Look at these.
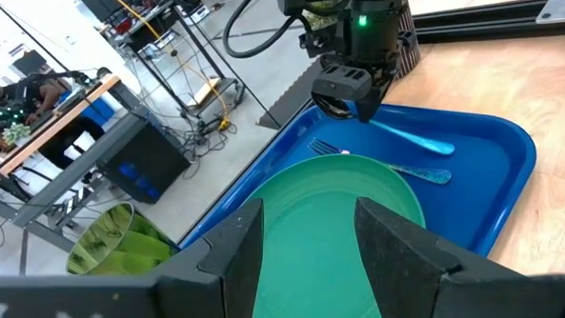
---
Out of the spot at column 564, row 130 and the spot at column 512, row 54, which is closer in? The spot at column 564, row 130
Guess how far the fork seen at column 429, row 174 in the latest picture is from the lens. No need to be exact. 14 inches
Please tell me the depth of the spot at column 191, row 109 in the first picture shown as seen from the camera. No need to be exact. 111 inches
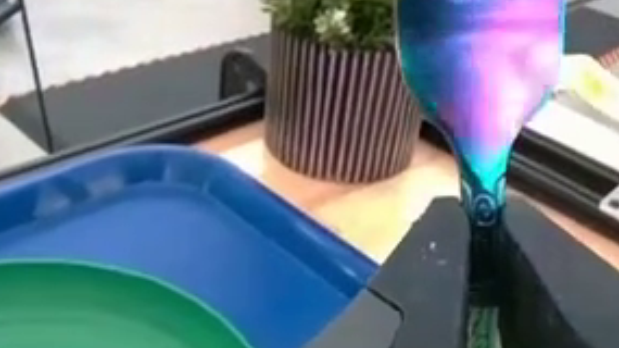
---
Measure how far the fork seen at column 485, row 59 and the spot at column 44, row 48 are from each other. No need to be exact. 106 inches
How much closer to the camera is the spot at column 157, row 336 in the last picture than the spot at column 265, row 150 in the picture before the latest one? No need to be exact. 6 inches
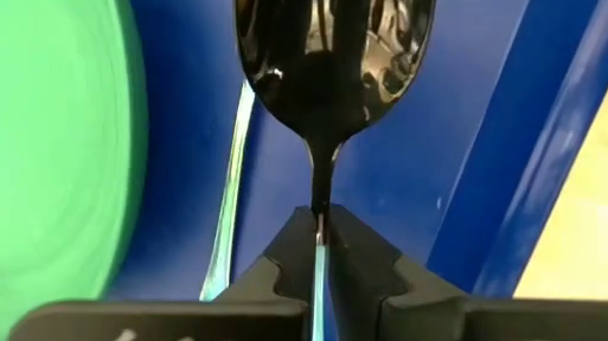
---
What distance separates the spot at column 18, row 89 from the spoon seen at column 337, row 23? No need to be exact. 6 inches
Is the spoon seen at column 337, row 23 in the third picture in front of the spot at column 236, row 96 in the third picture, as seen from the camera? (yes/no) Yes
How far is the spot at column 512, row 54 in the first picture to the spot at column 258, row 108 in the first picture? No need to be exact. 88 inches
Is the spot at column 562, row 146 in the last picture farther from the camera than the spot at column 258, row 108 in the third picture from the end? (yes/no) No
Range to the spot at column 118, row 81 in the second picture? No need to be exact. 96 inches
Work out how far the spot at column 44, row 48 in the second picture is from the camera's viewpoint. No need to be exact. 102 inches
